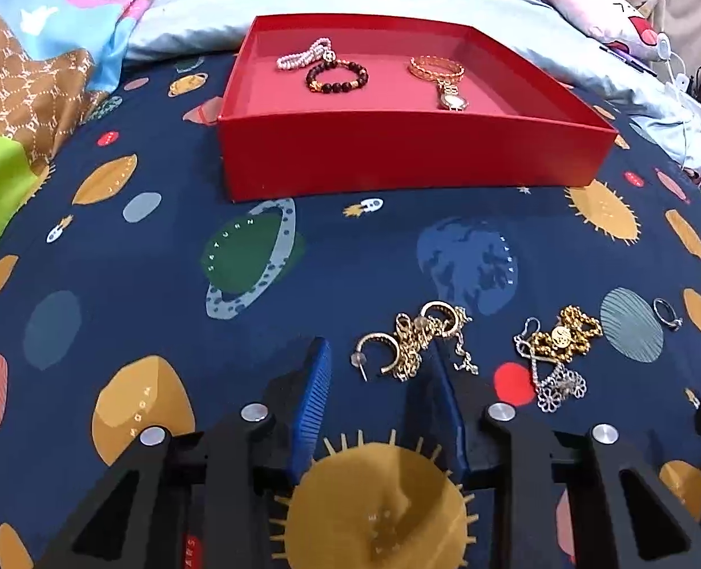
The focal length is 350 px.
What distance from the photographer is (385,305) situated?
144mm

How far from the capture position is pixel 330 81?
0.269 meters

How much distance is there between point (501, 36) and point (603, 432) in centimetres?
46.8

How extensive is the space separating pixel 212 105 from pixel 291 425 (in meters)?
0.255

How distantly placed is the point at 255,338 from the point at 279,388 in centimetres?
4.6

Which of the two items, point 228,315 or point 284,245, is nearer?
point 228,315

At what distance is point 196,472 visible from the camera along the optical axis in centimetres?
6.9

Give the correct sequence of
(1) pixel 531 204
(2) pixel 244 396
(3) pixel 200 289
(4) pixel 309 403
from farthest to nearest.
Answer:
(1) pixel 531 204 > (3) pixel 200 289 > (2) pixel 244 396 > (4) pixel 309 403

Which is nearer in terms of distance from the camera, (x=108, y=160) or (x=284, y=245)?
(x=284, y=245)

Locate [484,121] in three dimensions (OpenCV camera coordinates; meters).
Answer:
(0.066, -0.080, 0.152)

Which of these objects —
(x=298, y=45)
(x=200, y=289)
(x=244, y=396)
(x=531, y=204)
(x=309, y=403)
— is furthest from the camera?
(x=298, y=45)

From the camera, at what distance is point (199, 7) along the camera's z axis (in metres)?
0.328

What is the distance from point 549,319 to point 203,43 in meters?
0.409

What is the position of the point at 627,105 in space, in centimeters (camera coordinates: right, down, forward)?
(45.3, -28.7, 38.7)

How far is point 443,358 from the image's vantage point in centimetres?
10.3

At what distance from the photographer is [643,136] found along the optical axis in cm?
31.1

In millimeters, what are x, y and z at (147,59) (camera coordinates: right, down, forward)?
(-241, -248, 292)

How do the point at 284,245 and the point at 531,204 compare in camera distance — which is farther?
the point at 531,204

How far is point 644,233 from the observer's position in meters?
0.187

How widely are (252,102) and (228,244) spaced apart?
0.476ft

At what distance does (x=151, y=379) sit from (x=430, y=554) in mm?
118

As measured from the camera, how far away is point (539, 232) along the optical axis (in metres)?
0.175

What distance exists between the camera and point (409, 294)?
148 millimetres
